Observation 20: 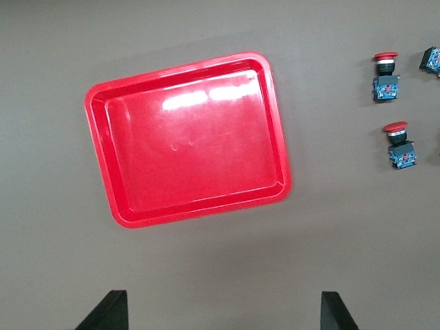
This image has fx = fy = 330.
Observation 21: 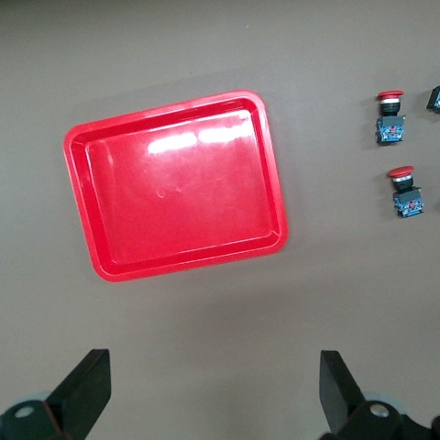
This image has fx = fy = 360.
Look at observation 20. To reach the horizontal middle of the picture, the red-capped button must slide left.
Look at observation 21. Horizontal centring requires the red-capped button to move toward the left.
